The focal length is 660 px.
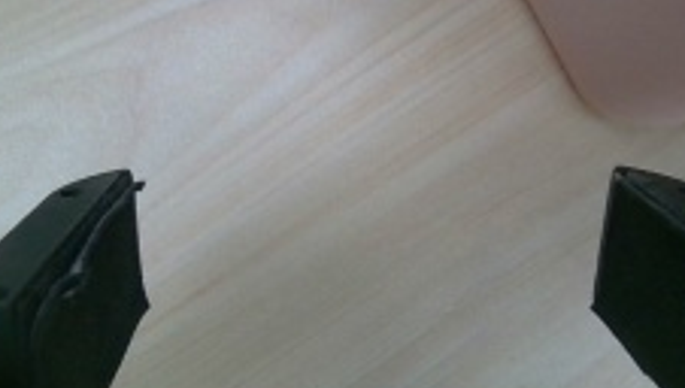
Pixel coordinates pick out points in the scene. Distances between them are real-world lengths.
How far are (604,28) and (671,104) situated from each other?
0.089ft

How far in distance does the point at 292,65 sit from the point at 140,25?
0.044 meters

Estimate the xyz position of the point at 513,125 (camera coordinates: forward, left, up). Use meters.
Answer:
(0.204, -0.052, 0.021)

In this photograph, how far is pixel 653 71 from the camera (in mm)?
178

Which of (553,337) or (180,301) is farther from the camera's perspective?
(553,337)

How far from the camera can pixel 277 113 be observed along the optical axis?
188mm

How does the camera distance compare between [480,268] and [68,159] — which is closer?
[68,159]

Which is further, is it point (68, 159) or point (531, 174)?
point (531, 174)

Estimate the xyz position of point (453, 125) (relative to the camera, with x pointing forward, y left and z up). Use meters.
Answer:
(0.200, -0.033, 0.021)

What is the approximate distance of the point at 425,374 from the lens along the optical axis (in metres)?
0.197

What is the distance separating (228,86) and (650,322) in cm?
12.9

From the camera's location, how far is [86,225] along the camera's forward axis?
0.081 meters

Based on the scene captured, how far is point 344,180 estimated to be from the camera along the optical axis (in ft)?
0.629

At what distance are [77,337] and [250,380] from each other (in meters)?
0.115

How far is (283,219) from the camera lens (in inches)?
7.39

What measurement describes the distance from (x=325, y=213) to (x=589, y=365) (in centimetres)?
9.5

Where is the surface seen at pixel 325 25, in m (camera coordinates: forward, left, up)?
(0.192, 0.005, 0.049)

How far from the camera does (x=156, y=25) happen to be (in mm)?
181

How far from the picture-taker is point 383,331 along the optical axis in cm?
19.4

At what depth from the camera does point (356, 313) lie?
0.192 m

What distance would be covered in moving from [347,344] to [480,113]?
0.079 m
